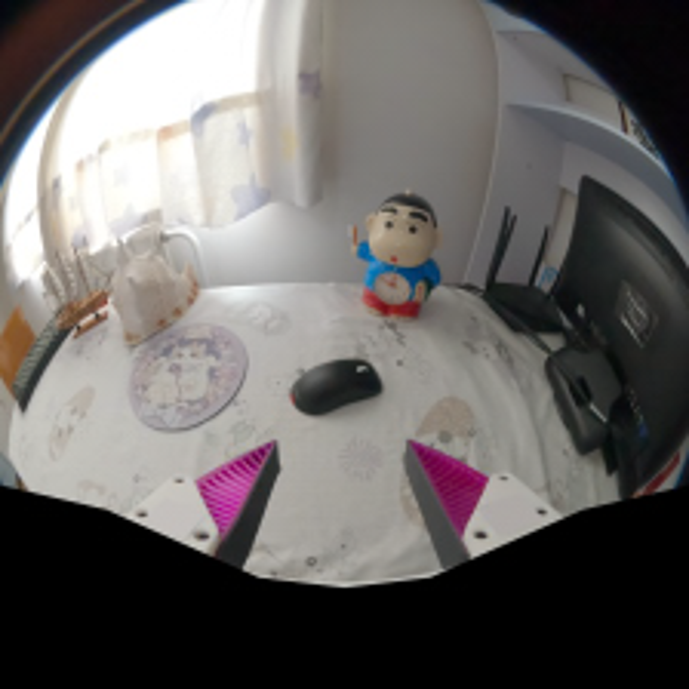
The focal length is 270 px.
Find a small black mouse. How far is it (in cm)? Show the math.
Pixel: (324, 389)
Edge pixels: (293, 400), (374, 371)
Size in the image = sqrt((374 - 293)**2 + (400 - 371)**2) = 86 px
True size ~ 11.9 cm
Depth = focal length * true size / size in the image = 270 * 11.9 / 86 = 37.4 cm
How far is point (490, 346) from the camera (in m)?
0.46
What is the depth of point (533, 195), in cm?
54.7
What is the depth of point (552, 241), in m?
0.65
